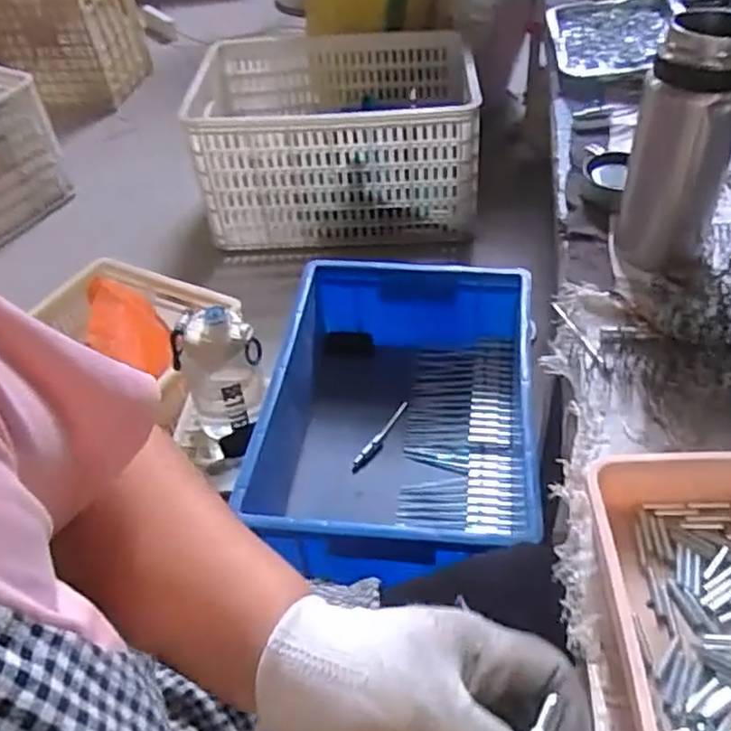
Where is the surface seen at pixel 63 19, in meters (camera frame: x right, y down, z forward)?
(-0.923, -1.062, 2.138)

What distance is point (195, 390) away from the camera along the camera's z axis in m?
0.89

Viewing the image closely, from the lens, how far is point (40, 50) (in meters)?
2.24

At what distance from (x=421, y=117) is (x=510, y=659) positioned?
1.30 metres

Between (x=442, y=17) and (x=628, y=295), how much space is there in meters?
1.61

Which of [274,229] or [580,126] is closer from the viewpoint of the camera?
[580,126]

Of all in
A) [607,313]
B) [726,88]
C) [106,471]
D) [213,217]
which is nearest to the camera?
[106,471]

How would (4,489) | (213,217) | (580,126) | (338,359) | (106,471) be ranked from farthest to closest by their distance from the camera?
(213,217) > (338,359) > (580,126) > (106,471) > (4,489)

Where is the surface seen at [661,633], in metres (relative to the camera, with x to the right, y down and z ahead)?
(0.168, 0.151, 0.399)

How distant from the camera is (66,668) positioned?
256 millimetres

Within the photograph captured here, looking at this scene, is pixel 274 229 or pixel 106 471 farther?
pixel 274 229

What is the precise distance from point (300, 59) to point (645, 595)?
170.1 cm

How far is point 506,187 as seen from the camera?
1819 mm

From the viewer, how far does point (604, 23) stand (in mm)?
1012

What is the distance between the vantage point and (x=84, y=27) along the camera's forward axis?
2148mm

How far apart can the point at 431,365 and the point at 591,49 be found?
1.700ft

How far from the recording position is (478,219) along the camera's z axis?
1709mm

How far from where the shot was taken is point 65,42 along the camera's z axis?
7.202ft

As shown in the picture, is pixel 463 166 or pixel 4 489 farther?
pixel 463 166

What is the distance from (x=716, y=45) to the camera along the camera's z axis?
48.3cm

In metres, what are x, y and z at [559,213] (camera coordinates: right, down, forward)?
(0.200, -0.157, 0.705)

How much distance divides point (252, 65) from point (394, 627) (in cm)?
174.1

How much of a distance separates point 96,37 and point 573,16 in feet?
5.68
